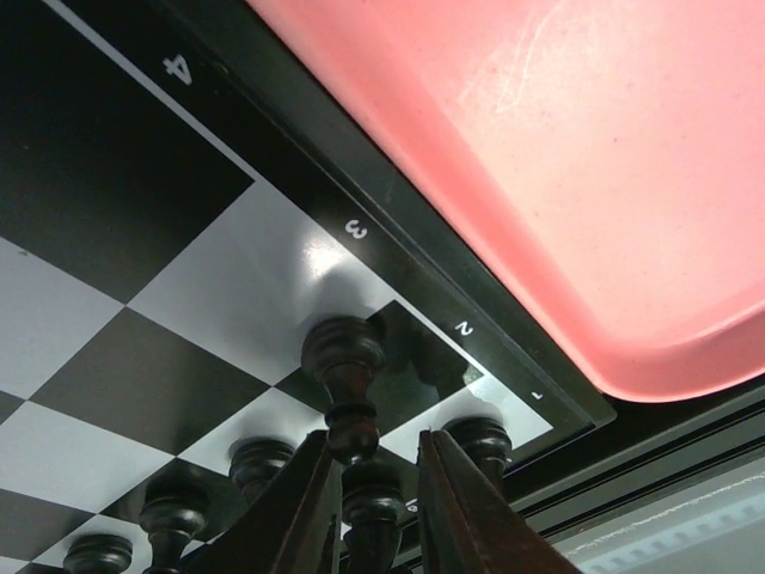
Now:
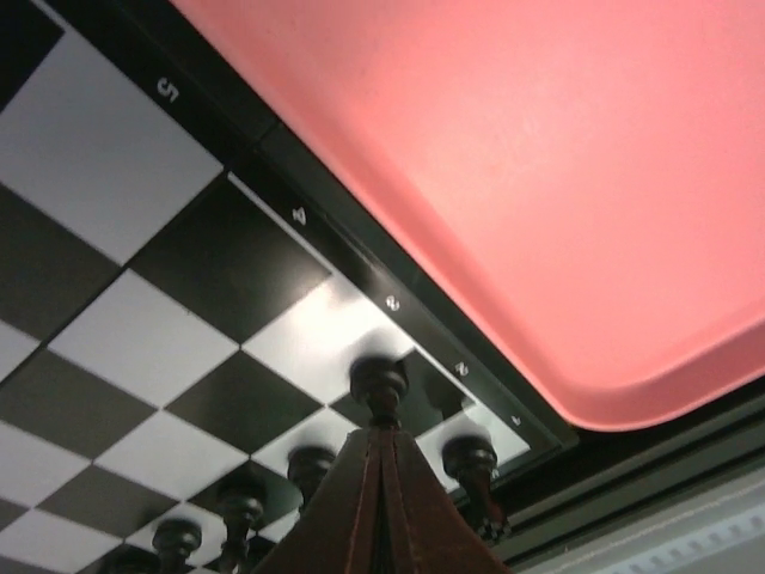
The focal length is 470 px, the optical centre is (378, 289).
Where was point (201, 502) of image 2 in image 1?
[121, 514]
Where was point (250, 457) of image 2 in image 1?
[176, 456]
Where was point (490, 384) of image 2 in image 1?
[504, 348]
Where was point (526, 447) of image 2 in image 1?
[547, 428]
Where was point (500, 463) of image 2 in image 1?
[513, 449]
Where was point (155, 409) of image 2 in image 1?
[22, 402]
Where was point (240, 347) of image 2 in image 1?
[127, 306]
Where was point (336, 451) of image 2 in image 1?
[293, 445]
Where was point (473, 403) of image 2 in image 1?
[480, 375]
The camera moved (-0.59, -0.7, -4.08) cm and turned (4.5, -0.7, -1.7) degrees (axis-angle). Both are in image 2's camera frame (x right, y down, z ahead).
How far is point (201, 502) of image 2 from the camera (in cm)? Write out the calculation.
In image 1: (121, 514)
Lens distortion: small
With the camera's turn undone = (121, 514) rotated by (-4.5, 0.7, 1.7) degrees = (111, 551)
Disparity in x = 111 − 201 = -90 px
Pixels from centre = 111 − 378 = -267 px
Depth = (focal length × move right − pixels from centre × move ahead) ÷ disparity = (470 × (-0.59) − (-267) × (-4.08)) ÷ (-90) = (-277.3 − 1089.36) ÷ (-90) = -1366.66 ÷ (-90) = 15.2 cm
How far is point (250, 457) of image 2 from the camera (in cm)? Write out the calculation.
In image 1: (176, 456)
Lens distortion: small
With the camera's turn undone = (176, 456) rotated by (-4.5, 0.7, 1.7) degrees = (171, 492)
Disparity in x = 171 − 250 = -79 px
Pixels from centre = 171 − 378 = -207 px
Depth = (focal length × move right − pixels from centre × move ahead) ÷ disparity = (470 × (-0.59) − (-207) × (-4.08)) ÷ (-79) = (-277.3 − 844.56) ÷ (-79) = -1121.86 ÷ (-79) = 14.2 cm
